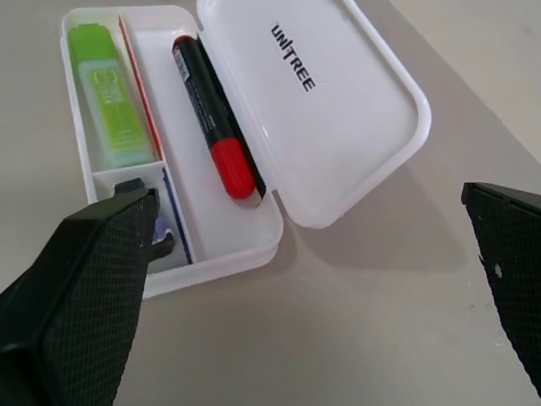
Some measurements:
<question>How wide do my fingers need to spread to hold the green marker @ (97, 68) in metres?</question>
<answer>Around 0.024 metres</answer>
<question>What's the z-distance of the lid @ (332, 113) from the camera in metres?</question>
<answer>Around 0.236 metres</answer>
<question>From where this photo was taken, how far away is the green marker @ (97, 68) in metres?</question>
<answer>Around 0.275 metres</answer>
